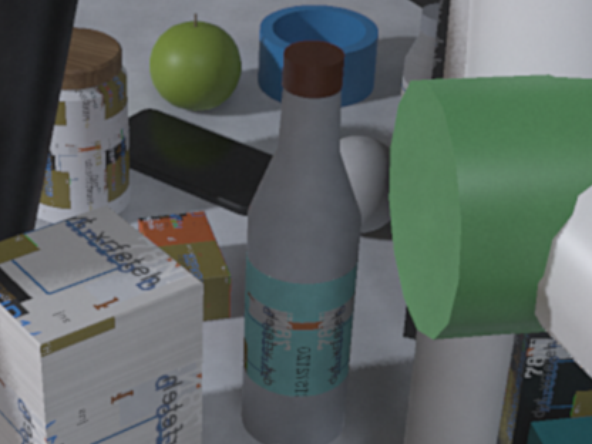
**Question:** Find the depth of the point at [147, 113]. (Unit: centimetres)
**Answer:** 111.9 cm.

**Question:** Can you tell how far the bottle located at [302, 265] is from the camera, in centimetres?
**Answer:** 73.3 cm.

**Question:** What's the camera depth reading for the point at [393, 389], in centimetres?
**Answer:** 85.3 cm.

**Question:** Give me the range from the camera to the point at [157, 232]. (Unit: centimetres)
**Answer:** 92.5 cm.

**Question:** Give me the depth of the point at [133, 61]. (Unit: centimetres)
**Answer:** 121.4 cm.

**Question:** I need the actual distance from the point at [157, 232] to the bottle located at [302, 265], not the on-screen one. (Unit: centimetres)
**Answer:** 21.4 cm.

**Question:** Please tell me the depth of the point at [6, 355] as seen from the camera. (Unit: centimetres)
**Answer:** 54.7 cm.

